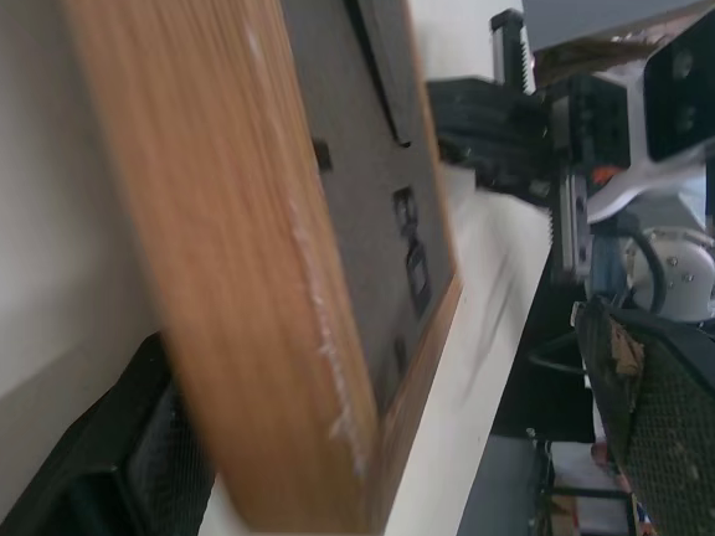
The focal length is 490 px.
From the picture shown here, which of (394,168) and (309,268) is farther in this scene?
(394,168)

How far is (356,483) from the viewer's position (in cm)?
6.7

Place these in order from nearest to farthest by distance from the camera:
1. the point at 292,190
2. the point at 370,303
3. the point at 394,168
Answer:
the point at 292,190 → the point at 370,303 → the point at 394,168

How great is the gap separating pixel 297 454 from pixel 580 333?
0.212 feet

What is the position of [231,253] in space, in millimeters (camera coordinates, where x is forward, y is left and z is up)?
(62, 16, 2)

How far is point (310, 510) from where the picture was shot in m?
0.069

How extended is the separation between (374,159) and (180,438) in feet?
0.235

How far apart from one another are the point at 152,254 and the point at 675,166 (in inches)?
8.39

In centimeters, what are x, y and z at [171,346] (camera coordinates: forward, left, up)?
(6.5, 2.5, -1.0)

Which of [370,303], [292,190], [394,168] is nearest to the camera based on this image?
[292,190]

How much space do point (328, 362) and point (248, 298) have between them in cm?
1.3

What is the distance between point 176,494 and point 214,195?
41 mm

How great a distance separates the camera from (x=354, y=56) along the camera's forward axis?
10.9 cm

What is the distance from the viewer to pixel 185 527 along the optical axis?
6.8 centimetres

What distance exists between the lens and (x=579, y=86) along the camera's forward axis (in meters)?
0.198

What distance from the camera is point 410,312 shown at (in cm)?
11.4

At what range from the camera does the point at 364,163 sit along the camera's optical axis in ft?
0.341

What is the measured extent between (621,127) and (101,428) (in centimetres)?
22.4

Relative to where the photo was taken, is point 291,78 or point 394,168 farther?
point 394,168

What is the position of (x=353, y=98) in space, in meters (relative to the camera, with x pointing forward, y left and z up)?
(0.105, 0.001, 0.036)

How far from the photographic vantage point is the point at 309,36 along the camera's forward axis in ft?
0.284

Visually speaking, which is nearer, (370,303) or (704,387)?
(704,387)

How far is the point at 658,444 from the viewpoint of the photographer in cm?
7.1
